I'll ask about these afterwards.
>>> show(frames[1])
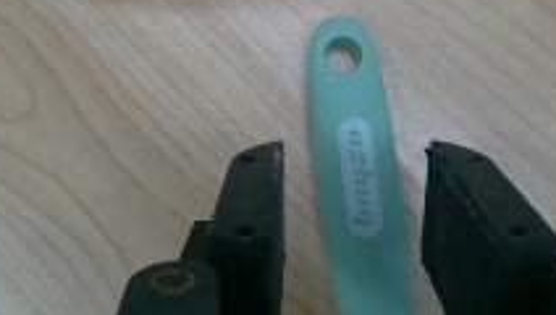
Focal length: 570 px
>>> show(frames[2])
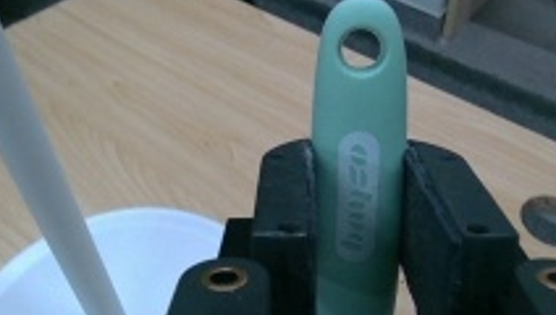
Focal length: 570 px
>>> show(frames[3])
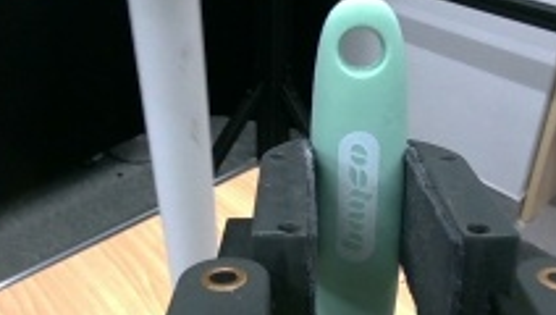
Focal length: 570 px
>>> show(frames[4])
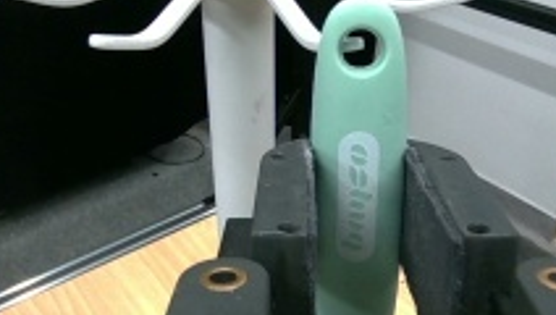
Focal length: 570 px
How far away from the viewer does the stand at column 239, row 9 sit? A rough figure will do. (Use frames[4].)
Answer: approximately 14 centimeters
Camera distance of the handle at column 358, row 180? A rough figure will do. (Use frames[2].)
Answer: approximately 10 centimeters
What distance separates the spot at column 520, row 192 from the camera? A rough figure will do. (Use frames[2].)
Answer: approximately 44 centimeters
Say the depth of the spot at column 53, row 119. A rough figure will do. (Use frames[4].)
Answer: approximately 148 centimeters
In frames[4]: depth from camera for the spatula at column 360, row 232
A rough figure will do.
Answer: approximately 11 centimeters
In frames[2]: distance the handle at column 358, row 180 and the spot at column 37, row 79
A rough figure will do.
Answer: approximately 52 centimeters
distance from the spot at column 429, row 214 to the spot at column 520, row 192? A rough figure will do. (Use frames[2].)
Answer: approximately 39 centimeters
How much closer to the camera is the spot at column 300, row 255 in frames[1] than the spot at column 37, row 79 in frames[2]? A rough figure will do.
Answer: 42 centimeters
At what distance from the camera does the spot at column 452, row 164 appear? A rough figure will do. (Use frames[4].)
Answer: approximately 9 centimeters
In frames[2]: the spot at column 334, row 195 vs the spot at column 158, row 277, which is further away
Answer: the spot at column 158, row 277
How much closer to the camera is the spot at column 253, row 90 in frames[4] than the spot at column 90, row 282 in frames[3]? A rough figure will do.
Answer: 46 centimeters
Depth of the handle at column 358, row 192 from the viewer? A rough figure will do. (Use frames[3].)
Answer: approximately 10 centimeters
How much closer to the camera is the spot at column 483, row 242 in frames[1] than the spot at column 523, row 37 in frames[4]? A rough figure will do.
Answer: 135 centimeters
